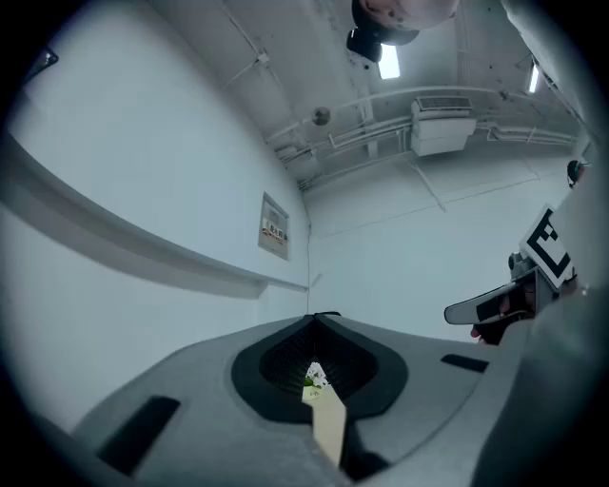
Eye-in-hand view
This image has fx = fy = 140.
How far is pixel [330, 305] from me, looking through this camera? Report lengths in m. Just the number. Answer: 1.492
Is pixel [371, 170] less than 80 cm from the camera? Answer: No.
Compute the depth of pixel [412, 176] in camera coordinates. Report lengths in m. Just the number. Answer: 1.678
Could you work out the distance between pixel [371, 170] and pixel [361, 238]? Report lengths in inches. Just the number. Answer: 45.5
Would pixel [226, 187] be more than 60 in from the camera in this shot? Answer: No.
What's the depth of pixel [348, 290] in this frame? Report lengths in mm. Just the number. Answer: 1488
